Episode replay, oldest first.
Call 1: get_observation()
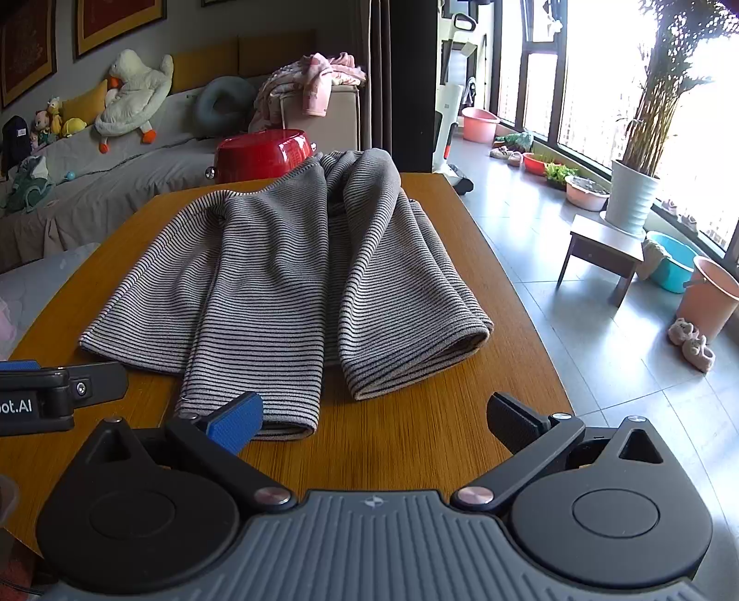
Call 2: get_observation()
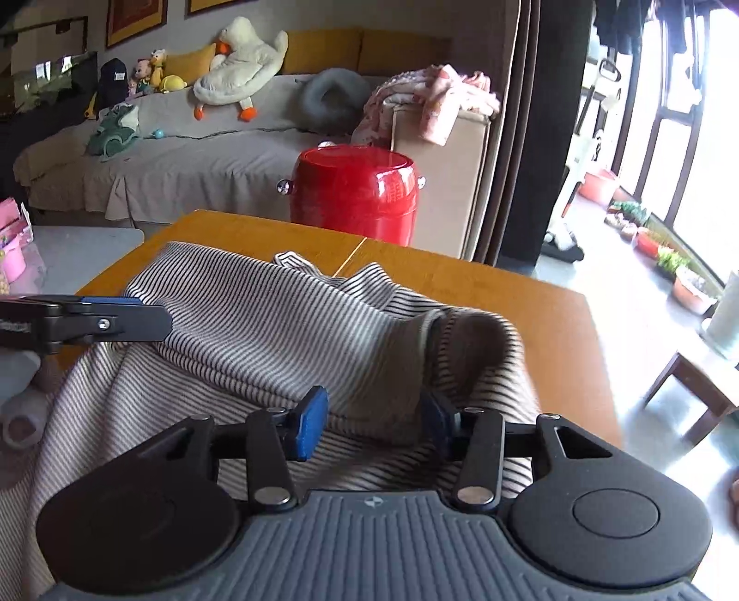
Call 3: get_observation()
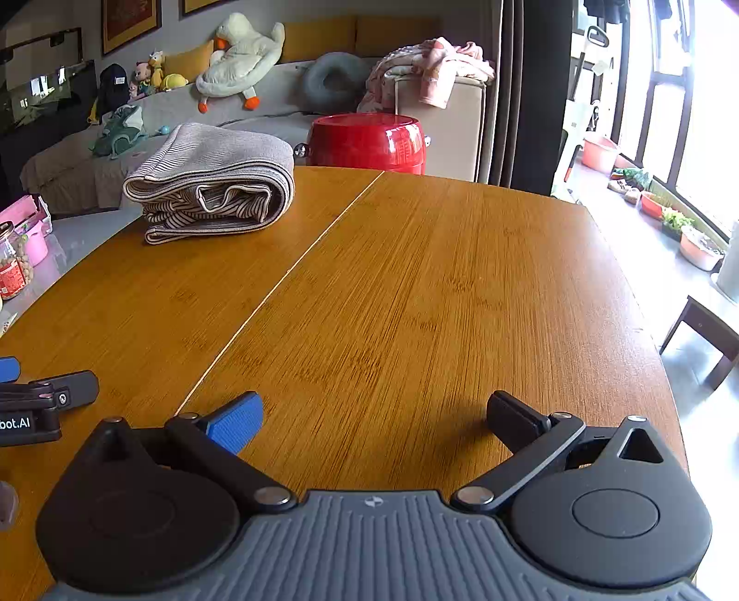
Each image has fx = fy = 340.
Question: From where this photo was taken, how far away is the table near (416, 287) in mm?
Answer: 228 mm

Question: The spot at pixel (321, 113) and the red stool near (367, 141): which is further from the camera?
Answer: The spot at pixel (321, 113)

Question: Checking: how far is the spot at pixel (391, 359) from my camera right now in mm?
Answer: 180 mm

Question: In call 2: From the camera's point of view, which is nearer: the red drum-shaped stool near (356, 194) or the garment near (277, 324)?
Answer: The garment

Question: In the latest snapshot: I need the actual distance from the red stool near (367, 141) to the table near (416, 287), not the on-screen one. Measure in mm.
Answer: 479 mm

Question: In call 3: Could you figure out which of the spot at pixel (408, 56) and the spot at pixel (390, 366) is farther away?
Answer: The spot at pixel (408, 56)

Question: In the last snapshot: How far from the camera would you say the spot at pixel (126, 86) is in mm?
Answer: 1522 mm

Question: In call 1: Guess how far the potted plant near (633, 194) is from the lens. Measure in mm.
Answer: 1349 mm

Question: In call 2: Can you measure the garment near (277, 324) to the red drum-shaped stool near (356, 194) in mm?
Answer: 412 mm

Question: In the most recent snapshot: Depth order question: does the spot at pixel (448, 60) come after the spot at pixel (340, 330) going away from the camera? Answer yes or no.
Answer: Yes

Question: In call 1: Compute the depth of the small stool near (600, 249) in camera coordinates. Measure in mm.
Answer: 1082 mm

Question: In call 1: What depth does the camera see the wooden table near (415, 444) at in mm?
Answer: 183 mm

